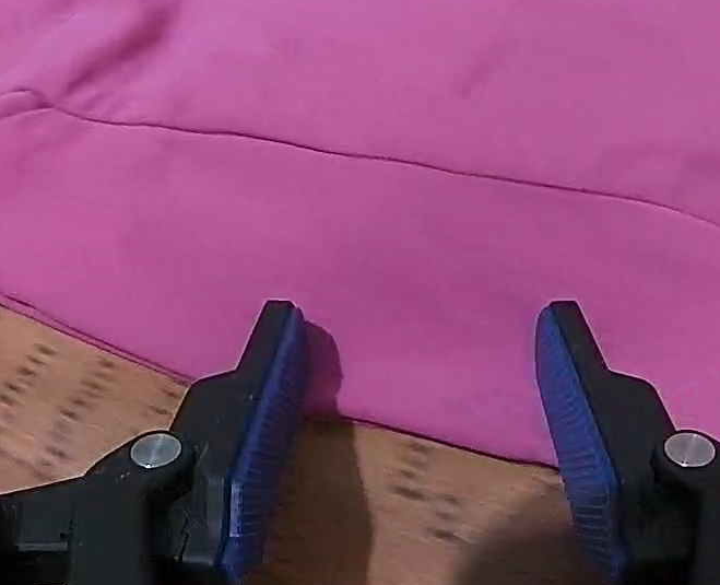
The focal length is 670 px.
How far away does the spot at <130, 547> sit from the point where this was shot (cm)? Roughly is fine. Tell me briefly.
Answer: Roughly 7 cm.
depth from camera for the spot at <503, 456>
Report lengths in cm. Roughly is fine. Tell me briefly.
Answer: Somewhere near 11 cm.
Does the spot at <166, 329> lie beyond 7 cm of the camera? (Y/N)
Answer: Y
